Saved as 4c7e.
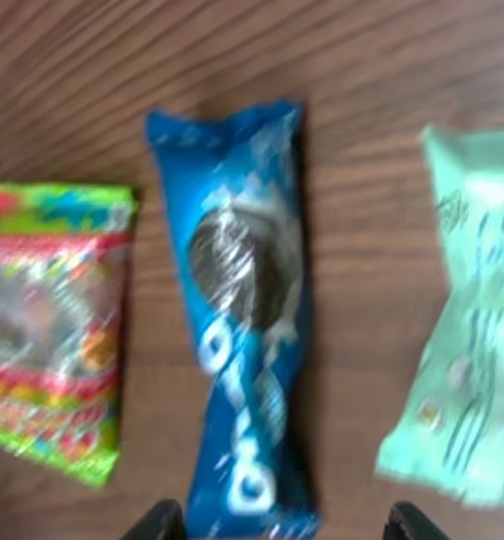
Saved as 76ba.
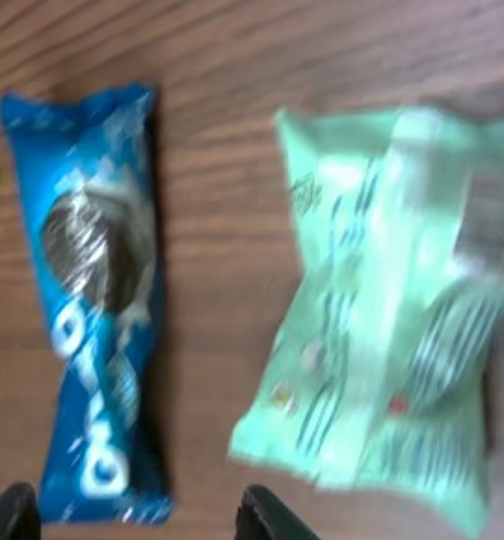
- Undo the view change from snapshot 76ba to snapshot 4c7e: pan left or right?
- Right.
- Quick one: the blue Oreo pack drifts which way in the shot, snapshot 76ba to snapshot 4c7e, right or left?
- Right.
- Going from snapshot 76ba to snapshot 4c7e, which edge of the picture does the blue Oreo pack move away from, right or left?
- Left.
